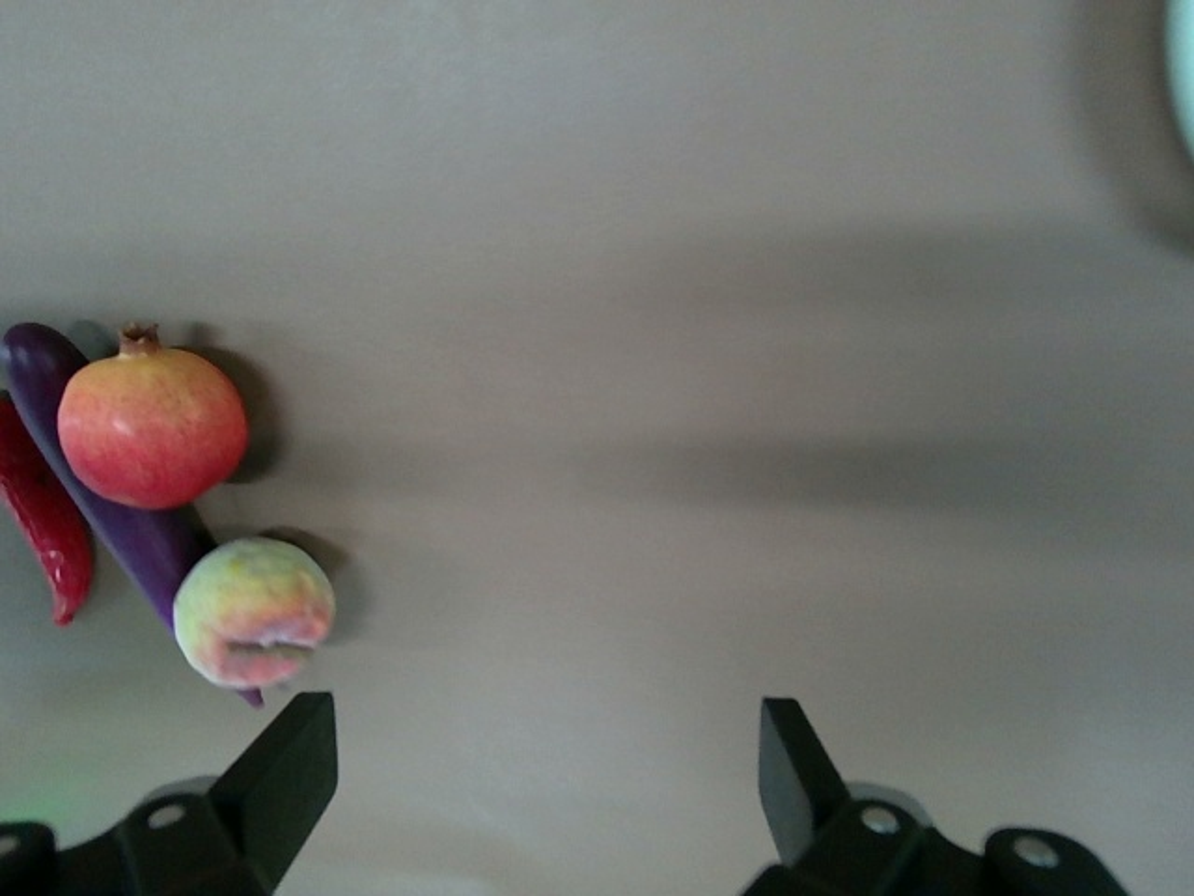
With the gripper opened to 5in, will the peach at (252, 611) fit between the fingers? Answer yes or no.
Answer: Yes
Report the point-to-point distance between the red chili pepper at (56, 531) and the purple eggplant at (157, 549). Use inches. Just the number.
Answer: 2.6
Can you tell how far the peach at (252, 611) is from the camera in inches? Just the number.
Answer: 14.1
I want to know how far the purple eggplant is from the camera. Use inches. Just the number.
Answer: 15.4
